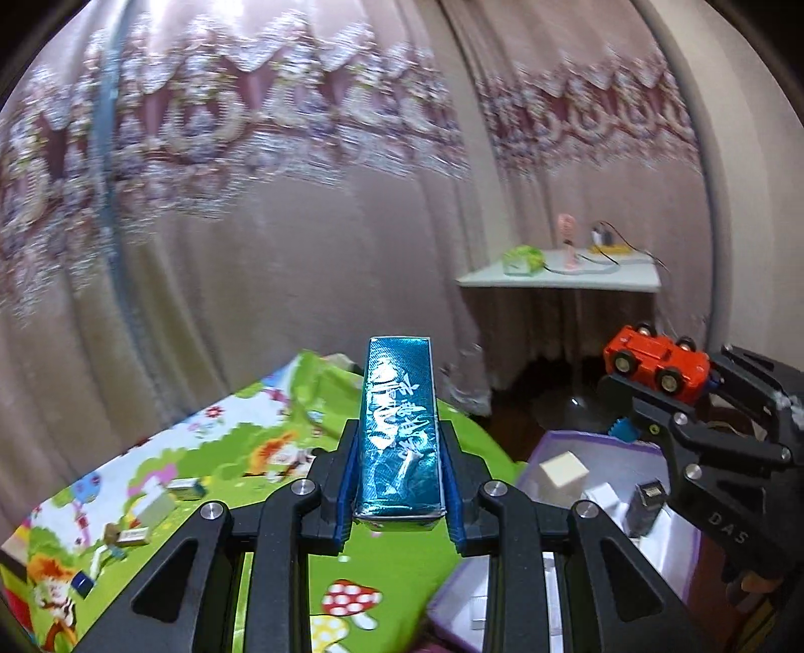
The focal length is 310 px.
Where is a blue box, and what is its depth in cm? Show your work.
Position in the image: (400, 432)
Endpoints: (362, 428), (438, 428)
Apparent size = 438 - 362 = 76 px
Actual size ≈ 2.5 cm
Depth = focal length · actual size / apparent size = 310 · 2.5 / 76 = 10.2 cm
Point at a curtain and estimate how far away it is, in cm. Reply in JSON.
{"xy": [302, 201], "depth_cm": 67.6}
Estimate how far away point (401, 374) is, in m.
0.110
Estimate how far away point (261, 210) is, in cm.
62.6
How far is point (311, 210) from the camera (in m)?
0.693
